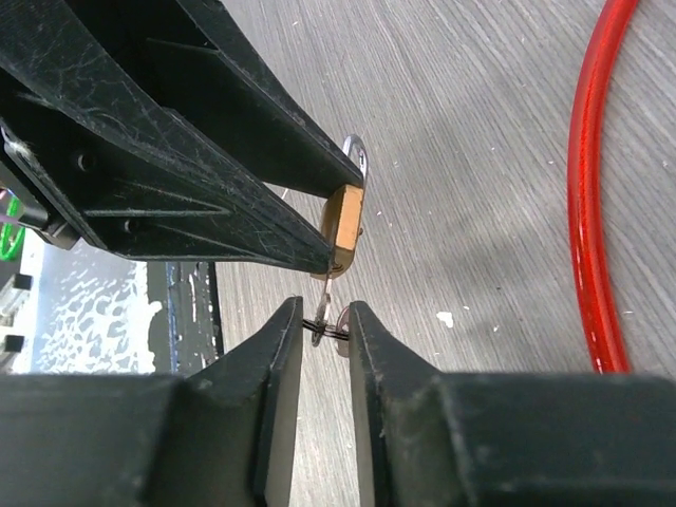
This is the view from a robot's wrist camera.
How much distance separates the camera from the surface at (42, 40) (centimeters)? around 8.8 cm
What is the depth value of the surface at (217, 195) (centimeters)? around 12.3 cm
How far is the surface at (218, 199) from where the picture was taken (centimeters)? around 12.4 cm
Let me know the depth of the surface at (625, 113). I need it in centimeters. around 19.1 cm
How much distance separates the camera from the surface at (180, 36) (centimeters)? around 12.3 cm
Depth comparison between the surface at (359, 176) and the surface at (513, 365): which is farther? the surface at (513, 365)
